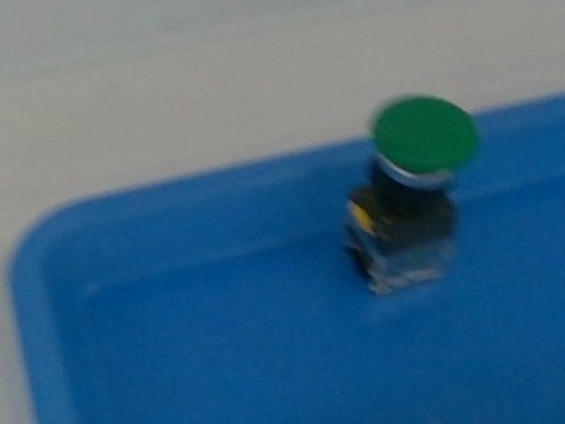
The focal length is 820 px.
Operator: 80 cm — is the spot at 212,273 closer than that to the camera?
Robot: yes
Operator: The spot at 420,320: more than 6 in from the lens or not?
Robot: yes
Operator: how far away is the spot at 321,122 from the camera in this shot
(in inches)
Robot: 16.8 in
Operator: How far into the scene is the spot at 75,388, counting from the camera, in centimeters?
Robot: 27.6 cm
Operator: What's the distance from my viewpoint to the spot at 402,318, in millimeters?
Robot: 336 mm
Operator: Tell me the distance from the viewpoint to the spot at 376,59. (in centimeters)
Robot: 46.8 cm
